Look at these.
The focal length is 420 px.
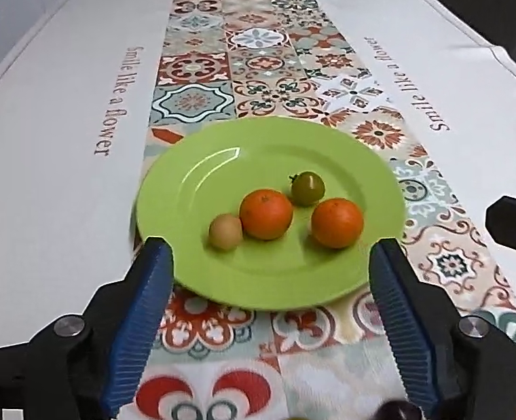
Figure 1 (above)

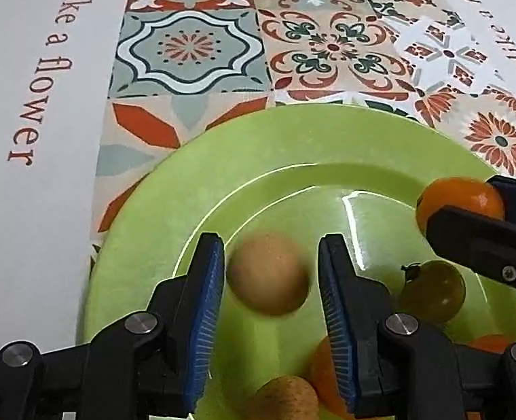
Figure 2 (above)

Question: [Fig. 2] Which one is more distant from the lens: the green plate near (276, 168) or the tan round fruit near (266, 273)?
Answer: The green plate

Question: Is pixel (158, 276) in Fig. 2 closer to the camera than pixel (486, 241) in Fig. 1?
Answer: Yes

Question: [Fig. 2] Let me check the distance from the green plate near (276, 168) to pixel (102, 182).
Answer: 8.7 cm

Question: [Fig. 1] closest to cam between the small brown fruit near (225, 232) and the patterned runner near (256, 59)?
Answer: The small brown fruit

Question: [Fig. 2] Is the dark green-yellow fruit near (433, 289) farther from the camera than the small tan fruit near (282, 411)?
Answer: Yes

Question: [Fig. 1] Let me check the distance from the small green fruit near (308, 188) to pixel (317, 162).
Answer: 5.9 cm

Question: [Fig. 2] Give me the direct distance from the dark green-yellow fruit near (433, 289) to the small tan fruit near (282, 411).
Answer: 7.7 cm

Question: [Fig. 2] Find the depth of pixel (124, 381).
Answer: 6.8 cm

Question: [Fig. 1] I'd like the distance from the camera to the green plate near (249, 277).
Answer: 29.2 cm

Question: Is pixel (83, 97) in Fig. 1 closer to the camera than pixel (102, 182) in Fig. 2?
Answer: No

